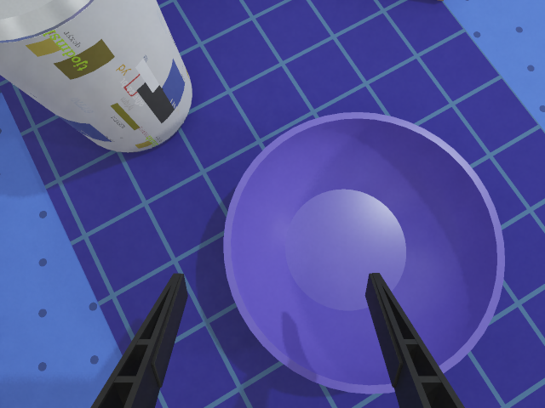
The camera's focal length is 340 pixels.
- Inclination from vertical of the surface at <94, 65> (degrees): 0 degrees
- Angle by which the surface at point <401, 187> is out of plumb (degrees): 45 degrees
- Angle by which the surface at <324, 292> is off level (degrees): 0 degrees
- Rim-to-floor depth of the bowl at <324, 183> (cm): 4.0 centimetres
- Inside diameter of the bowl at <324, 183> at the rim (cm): 12.1 centimetres
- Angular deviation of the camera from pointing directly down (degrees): 11 degrees
